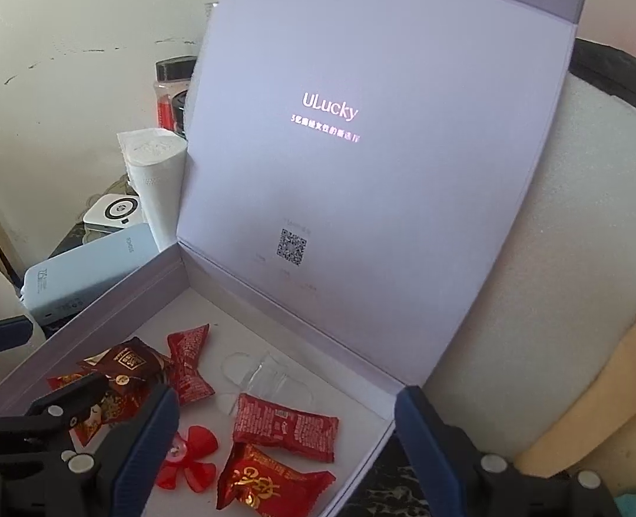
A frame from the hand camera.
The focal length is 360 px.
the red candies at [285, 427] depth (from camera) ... 22 centimeters
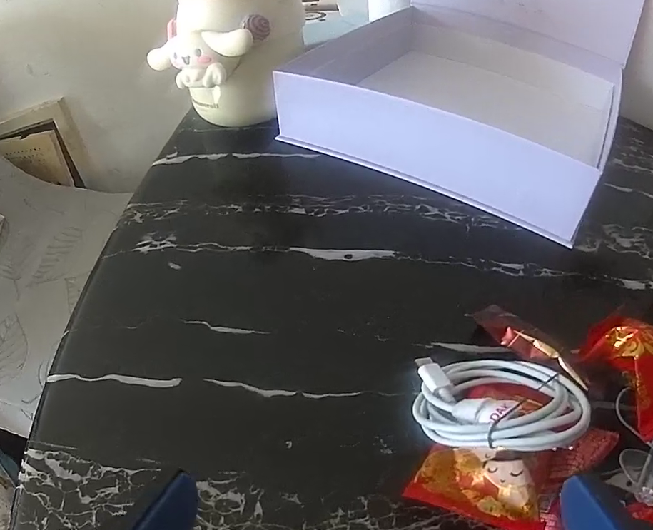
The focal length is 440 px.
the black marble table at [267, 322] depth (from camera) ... 22 centimeters
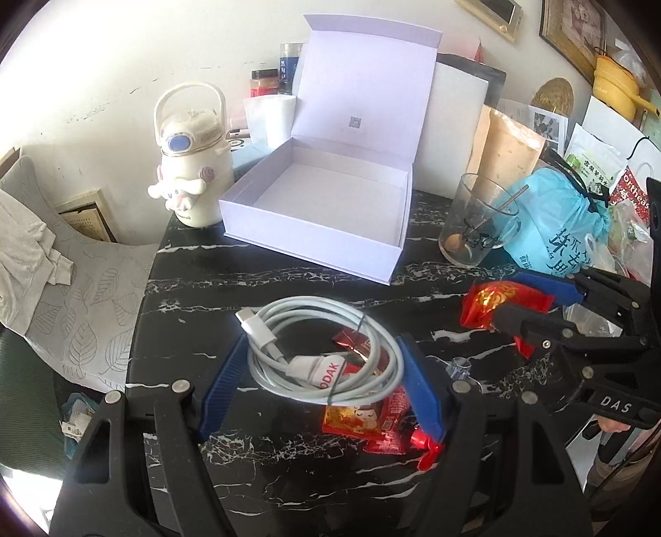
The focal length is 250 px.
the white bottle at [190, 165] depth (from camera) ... 25 centimeters
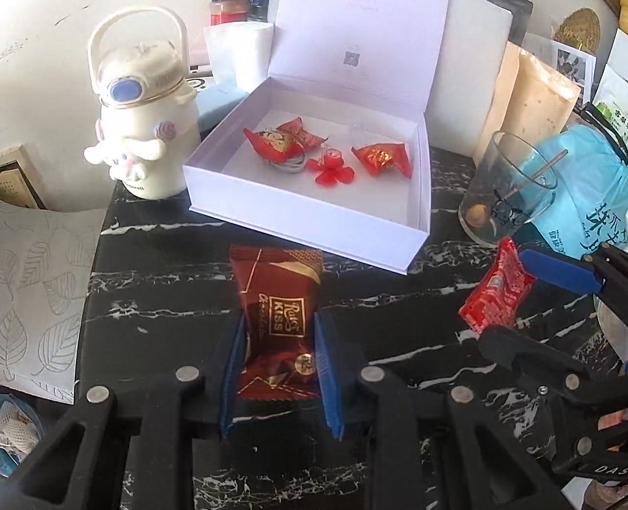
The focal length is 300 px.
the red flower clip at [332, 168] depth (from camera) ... 33 centimeters
